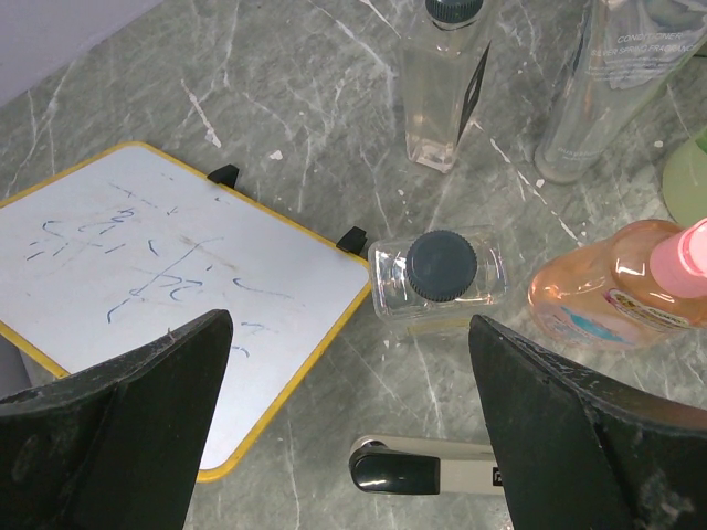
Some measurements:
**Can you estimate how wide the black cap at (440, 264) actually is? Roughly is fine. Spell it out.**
three centimetres

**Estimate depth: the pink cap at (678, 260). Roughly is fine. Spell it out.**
eighteen centimetres

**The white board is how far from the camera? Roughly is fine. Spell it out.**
thirty-five centimetres

